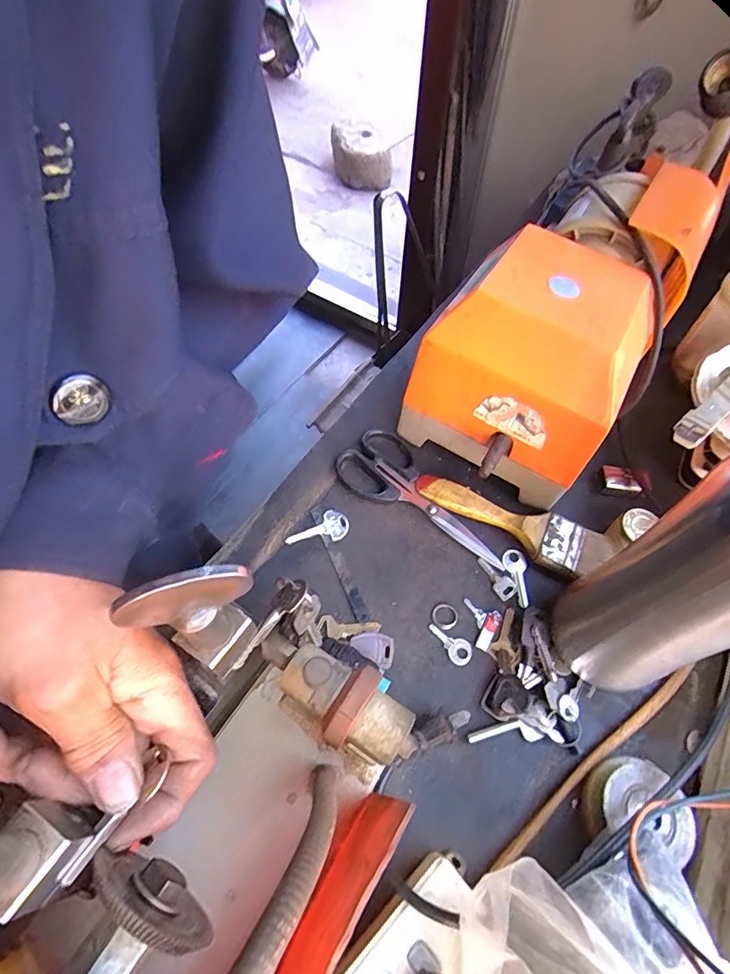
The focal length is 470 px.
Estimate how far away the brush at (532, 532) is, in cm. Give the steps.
Edge pixels: (416, 483), (604, 562)
Actual size parallel to the image plane ~ 17.7 cm
Size in pixels = sqrt((604 - 416)**2 + (562 - 483)**2) = 204 px
Depth = focal length * actual size / size in pixels = 470 * 17.7 / 204 = 40.8 cm
